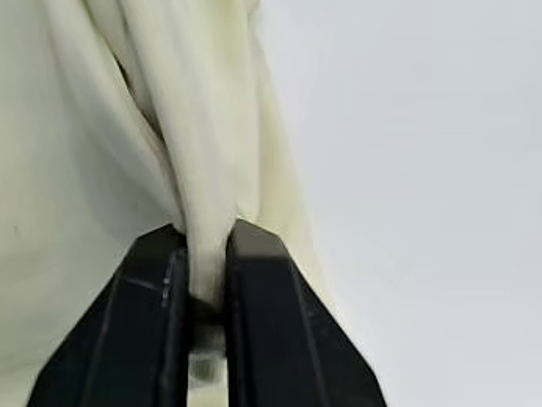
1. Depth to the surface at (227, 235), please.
80mm
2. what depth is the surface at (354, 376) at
63mm
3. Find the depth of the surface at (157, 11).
88mm
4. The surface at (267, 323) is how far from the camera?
65mm
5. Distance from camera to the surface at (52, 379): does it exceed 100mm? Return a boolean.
false
